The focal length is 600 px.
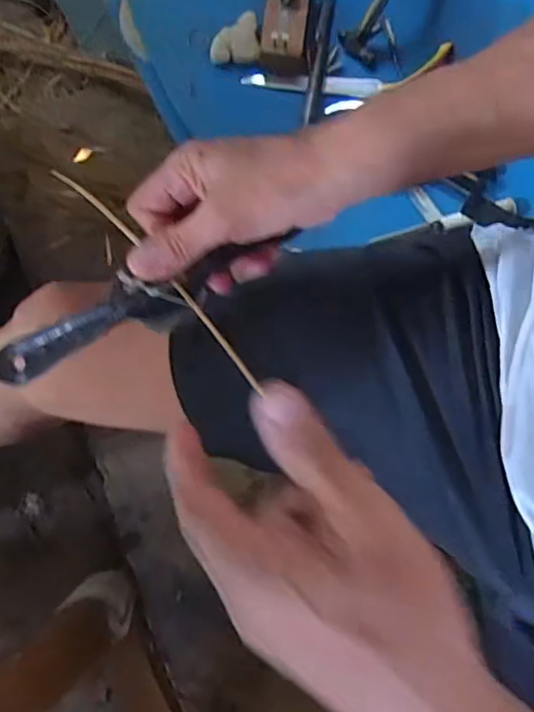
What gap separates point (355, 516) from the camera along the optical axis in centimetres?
22.5

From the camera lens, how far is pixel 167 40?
2.404 ft

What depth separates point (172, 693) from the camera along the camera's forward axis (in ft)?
2.42

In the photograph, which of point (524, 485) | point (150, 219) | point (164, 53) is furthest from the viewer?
point (164, 53)

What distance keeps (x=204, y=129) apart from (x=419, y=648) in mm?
667

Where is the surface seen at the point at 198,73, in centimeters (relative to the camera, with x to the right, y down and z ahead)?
(-8.7, -36.4, 73.5)

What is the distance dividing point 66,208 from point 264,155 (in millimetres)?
618

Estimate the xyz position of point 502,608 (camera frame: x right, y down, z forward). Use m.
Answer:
(0.145, 0.152, 0.376)

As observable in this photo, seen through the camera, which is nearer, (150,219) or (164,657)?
(150,219)

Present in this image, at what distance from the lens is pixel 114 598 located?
1.895 ft

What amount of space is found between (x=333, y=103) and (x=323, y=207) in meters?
0.46

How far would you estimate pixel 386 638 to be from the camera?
0.685 ft

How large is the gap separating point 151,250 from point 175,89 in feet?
1.59

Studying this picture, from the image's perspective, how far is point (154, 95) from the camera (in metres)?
0.74

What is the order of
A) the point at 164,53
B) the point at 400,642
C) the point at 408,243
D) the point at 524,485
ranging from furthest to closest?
the point at 164,53, the point at 408,243, the point at 524,485, the point at 400,642

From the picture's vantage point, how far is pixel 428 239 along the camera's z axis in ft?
1.48

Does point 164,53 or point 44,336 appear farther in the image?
point 164,53

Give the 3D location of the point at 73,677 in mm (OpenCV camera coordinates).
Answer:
(-138, 229, 477)

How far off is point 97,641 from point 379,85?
0.68m

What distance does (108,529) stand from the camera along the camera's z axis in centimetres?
84.7

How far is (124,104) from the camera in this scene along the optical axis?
90.8cm

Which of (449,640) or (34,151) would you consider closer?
(449,640)

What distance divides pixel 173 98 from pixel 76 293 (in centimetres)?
37.4
